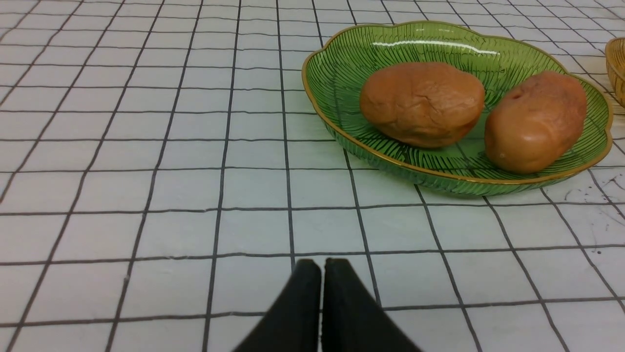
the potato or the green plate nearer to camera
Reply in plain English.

Out of the potato and the green plate, closest to the camera is the potato.

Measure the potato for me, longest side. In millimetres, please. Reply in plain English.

Judging from the image, the potato is about 92 mm long.

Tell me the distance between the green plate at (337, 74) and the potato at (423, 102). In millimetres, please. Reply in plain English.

The green plate and the potato sit about 127 mm from each other.

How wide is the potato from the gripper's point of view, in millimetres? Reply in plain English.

The true width of the potato is 65 mm.

